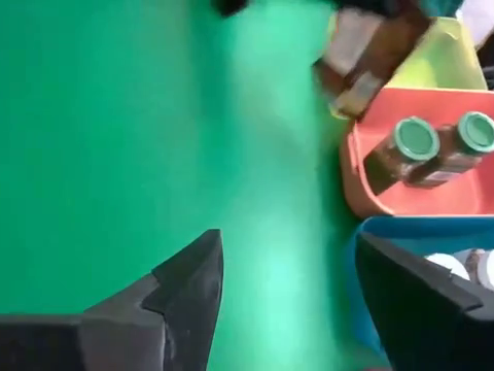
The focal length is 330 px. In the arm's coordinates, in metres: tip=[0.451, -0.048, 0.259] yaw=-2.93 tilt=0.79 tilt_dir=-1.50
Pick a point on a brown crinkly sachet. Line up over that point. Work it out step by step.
Brown crinkly sachet: at (359, 60)
Where the gripper would land: (236, 308)
Offset right in the image ≈ 0.076 m
Offset up in the image ≈ 0.166 m
Image right, in the arm's axes = (cos(yaw), sin(yaw)) = (cos(-2.93), sin(-2.93)) = (-0.978, -0.210)
Image up, in the arm's axes = (-sin(yaw), cos(yaw)) = (0.210, -0.978)
Move = offset right · image right + offset up · image up = 0.076 · (-0.978, -0.210) + 0.166 · (0.210, -0.978) = (-0.039, -0.178) m
New position = tip + move = (0.451, -0.048) + (-0.039, -0.178) = (0.412, -0.226) m
Distance to move = √((-0.039)² + (-0.178)²) = 0.182 m
Lined up before moving (within 0.02 m)? 0.182 ≥ 0.02, so no
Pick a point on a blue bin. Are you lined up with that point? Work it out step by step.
Blue bin: at (442, 232)
Where the gripper would land: (236, 308)
Offset right in the image ≈ 0.223 m
Offset up in the image ≈ 0.079 m
Image right, in the arm's axes = (cos(yaw), sin(yaw)) = (cos(-2.93), sin(-2.93)) = (-0.978, -0.210)
Image up, in the arm's axes = (-sin(yaw), cos(yaw)) = (0.210, -0.978)
Move = offset right · image right + offset up · image up = 0.223 · (-0.978, -0.210) + 0.079 · (0.210, -0.978) = (-0.202, -0.124) m
New position = tip + move = (0.451, -0.048) + (-0.202, -0.124) = (0.249, -0.172) m
Distance to move = √((-0.202)² + (-0.124)²) = 0.237 m
Lined up (within 0.02 m)? 0.237 ≥ 0.02, so no
